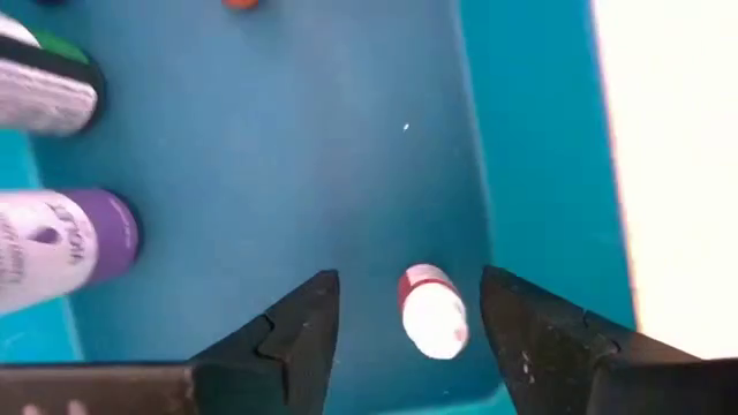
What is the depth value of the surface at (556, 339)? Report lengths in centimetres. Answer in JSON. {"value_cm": 7}
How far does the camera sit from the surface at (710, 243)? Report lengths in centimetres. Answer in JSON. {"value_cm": 13}
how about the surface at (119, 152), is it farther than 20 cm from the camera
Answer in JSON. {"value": false}
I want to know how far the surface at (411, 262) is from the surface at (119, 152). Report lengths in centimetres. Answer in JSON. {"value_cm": 12}
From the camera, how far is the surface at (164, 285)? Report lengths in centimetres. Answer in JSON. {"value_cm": 14}
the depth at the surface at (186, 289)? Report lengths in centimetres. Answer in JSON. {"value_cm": 14}
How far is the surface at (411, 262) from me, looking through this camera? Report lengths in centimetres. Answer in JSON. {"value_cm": 14}
